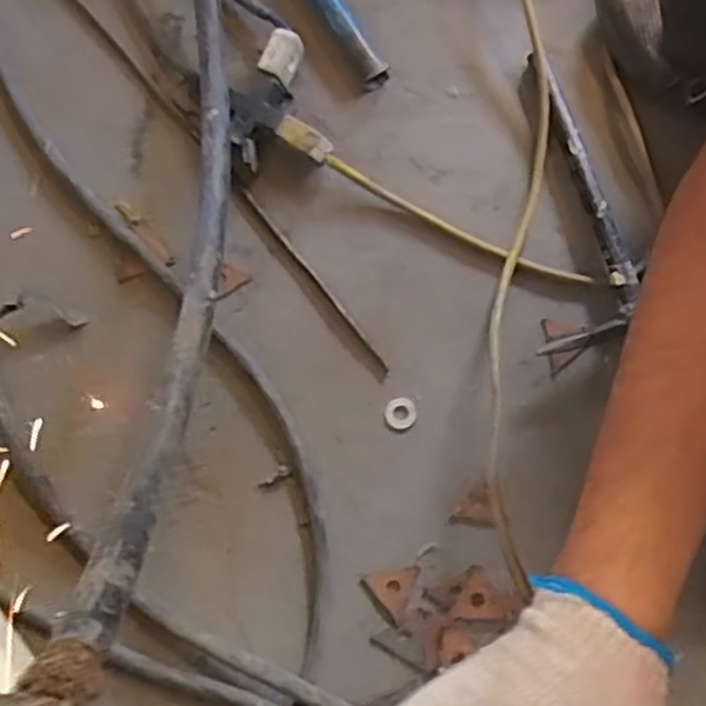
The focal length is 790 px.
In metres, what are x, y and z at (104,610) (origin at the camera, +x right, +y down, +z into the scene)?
(-0.091, 0.095, 0.314)

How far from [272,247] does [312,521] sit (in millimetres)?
212

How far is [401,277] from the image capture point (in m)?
0.615

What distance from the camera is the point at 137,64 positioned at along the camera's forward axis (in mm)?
690

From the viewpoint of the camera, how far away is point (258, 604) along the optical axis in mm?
595

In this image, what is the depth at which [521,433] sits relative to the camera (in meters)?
0.573

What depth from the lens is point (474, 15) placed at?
2.186 feet

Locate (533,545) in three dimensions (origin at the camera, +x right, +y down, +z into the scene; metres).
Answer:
(0.132, 0.139, 0.563)

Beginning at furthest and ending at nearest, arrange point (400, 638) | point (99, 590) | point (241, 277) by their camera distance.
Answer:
point (241, 277) → point (400, 638) → point (99, 590)

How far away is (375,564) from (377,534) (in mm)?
21

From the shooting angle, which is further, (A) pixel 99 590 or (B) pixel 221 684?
(B) pixel 221 684

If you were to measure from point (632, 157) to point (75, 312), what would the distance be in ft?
1.465

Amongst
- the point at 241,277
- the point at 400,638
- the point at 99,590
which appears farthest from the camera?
the point at 241,277

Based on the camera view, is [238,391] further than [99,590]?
Yes

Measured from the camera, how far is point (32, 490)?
598mm

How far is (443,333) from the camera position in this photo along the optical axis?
604 mm

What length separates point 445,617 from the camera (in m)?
0.573

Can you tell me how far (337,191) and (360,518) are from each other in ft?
0.838

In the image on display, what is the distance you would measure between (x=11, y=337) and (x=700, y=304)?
51.2cm

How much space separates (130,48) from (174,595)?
1.459ft

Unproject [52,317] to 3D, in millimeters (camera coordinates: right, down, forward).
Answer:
(-222, -28, 630)

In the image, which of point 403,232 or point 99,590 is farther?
point 403,232

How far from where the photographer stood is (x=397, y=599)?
57.8 cm
